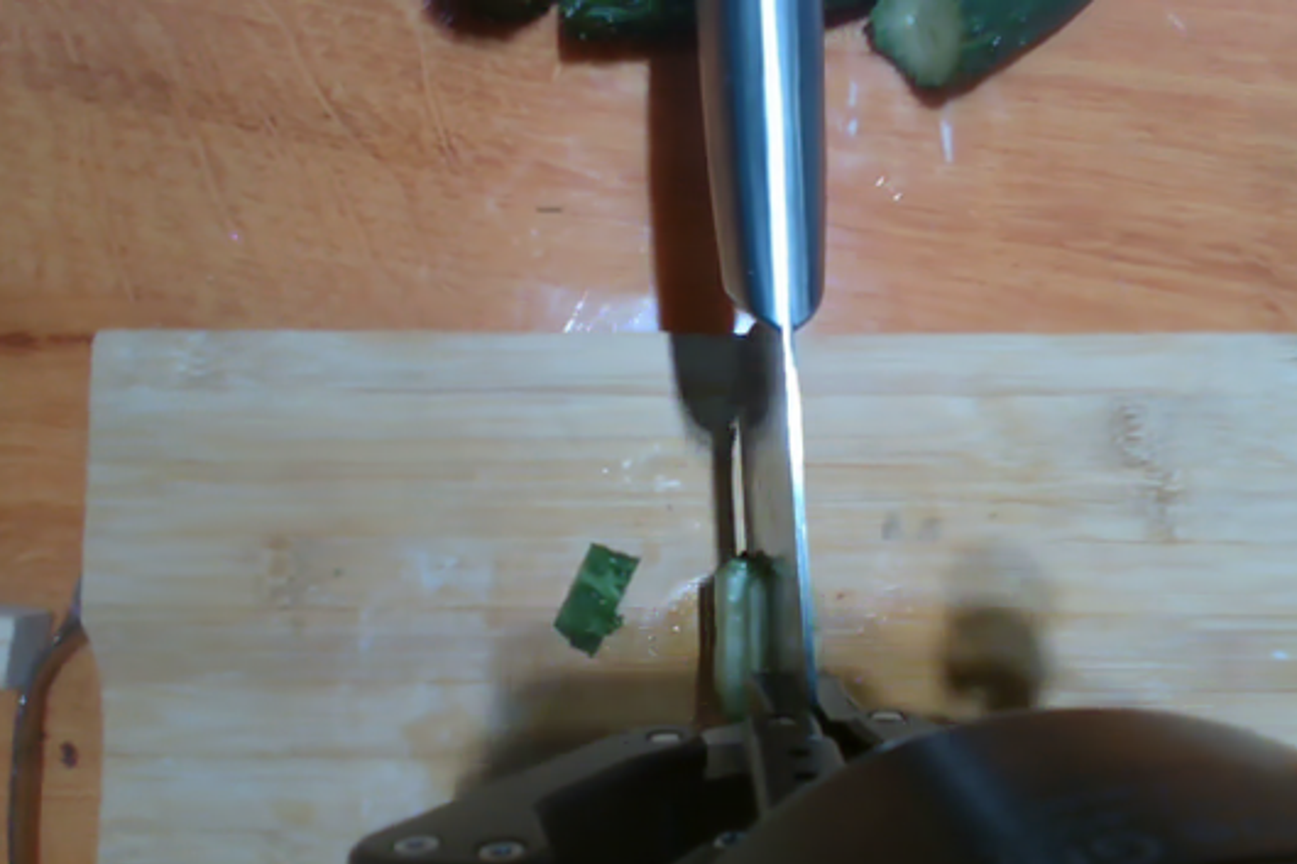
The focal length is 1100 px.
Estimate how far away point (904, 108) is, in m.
0.315
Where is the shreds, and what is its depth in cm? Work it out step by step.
Position in the image: (595, 598)
Endpoints: (576, 646), (620, 551)
Size in the image = √((620 − 576)² + (646 − 551)²) = 105 px
Actual size ≈ 2.7 cm
Distance from the camera = focal length × actual size / size in the image = 1100 × 2.7 / 105 = 28.3 cm
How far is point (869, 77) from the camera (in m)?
0.316
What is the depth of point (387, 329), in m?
0.312
